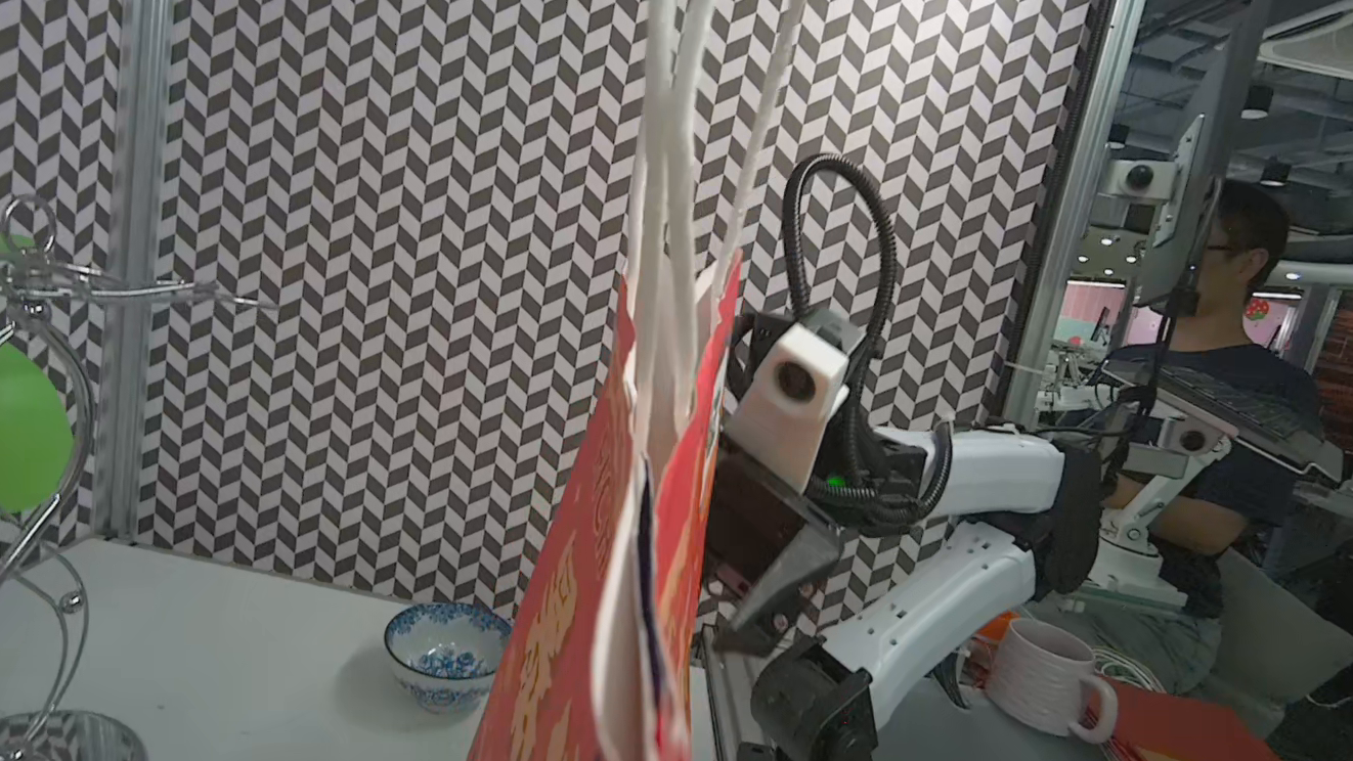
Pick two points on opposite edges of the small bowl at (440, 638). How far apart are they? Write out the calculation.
Real size ~ 9.8 cm
Edges: (447, 602), (447, 712)
Size in the image = 712 - 602 = 110 px
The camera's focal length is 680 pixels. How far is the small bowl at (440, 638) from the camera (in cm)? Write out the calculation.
Depth = focal length * real size / size in the image = 680 * 9.8 / 110 = 60.6 cm
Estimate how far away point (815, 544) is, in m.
0.32
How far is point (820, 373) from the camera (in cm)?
31.1
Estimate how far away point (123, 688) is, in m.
0.56
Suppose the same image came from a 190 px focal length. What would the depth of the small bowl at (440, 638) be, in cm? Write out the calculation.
Depth = focal length * real size / size in the image = 190 * 9.8 / 110 = 16.9 cm
